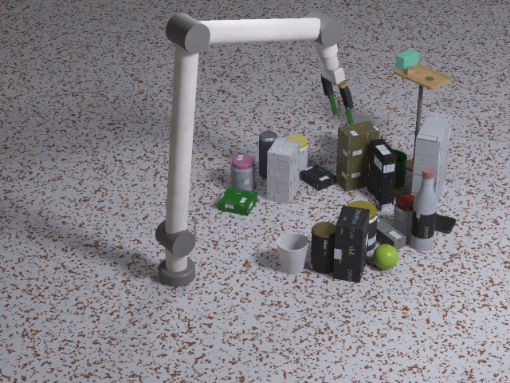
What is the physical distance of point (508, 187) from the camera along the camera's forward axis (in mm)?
3239

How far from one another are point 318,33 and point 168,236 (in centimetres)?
62.1

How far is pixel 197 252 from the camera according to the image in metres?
2.98

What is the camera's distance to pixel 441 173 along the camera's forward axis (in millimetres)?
3138

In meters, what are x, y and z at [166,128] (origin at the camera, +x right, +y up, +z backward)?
(-0.273, 0.194, -3.529)

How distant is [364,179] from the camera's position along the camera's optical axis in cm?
322.9

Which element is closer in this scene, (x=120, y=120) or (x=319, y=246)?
(x=319, y=246)

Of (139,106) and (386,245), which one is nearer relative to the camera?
(386,245)

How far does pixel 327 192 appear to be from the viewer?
3.22 m

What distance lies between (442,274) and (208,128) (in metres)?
0.98

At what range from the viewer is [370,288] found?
2.85m

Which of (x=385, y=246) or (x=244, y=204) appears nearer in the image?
(x=385, y=246)

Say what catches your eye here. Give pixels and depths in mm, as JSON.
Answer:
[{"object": "bottle", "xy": [424, 214], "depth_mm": 2917}, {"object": "cup", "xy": [292, 252], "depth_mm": 2846}]

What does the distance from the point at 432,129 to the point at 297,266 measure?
1.775 ft

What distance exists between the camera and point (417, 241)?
2968 mm

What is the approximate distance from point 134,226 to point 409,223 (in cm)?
73.8

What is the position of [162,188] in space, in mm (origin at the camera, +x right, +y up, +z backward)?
(-264, 8, -3239)

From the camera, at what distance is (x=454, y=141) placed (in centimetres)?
346.0
